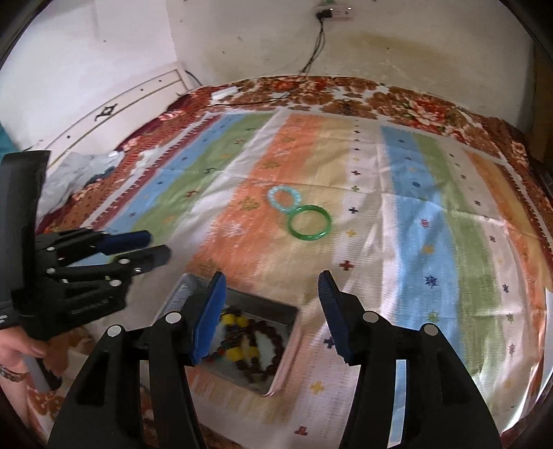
What's the camera's distance to the surface at 406,311? In centimeters, please.
Answer: 22.5 centimeters
Does the surface at 317,181 fall at a range of less than 100 centimeters from the camera? Reply YES or NO.
Answer: YES
Would you say the surface at 272,149 or the surface at 286,376 is farther from the camera?
Answer: the surface at 272,149
I want to know how far the surface at 449,162 is from the camera. In centimeters, please.
Answer: 44.6 centimeters
closest to cam between the surface at 232,347 and the surface at 164,81?
Answer: the surface at 232,347
